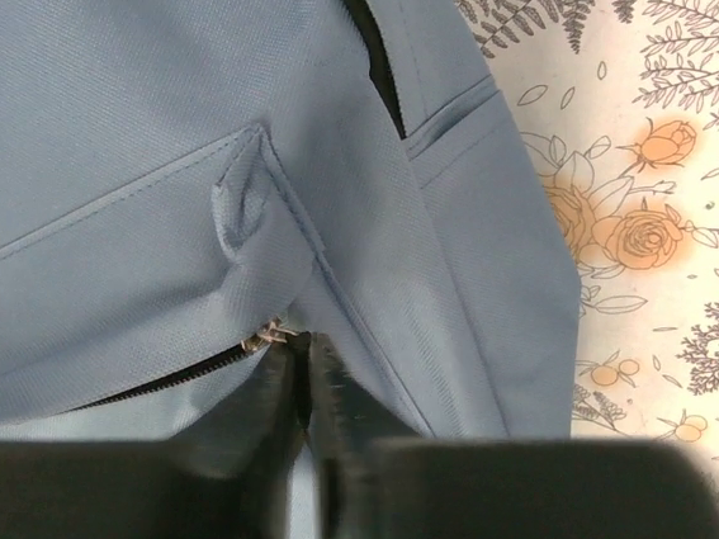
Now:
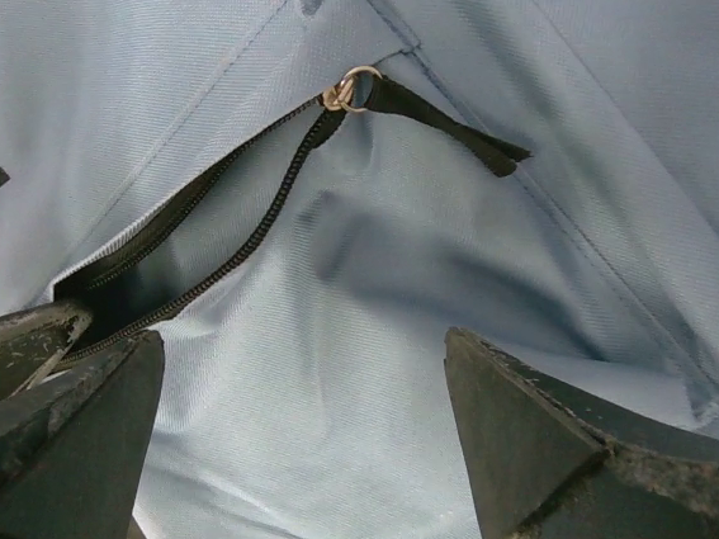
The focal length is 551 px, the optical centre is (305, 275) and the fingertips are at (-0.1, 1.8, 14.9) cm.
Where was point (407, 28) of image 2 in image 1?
[319, 231]
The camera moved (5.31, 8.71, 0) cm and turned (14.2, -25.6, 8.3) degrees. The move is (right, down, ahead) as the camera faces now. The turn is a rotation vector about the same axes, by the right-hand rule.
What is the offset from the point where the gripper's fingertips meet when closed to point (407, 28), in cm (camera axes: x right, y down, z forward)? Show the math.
Same point in image 1: (319, 231)
Lens distortion: small
Without the rotation = (319, 231) rotated by (-14.2, 25.6, -8.3) degrees = (592, 352)
Disparity in y = 352 - 28 = 324 px
Pixels from centre = 352 - 275 = 77 px
Depth = (focal length * move down - pixels from centre * move ahead) / disparity = (551 * 8.71 - 77 * 0) / 324 = (4799.21 - 0) / 324 = 4799.21 / 324 = 14.8 cm
Right of the camera = (x - centre x) * depth / focal length = (407 - 305) * 14.8 / 551 = 2.7 cm
Down from the camera = (y - centre y) * depth / focal length = (28 - 275) * 14.8 / 551 = -6.6 cm
From the fingertips = (right, down, depth) - fingertips = (2.7, -6.6, 14.8) - (-0.1, 1.8, 14.9) = (2.8, -8.4, -0.1) cm
If I closed now, would that point be between the fingertips? no
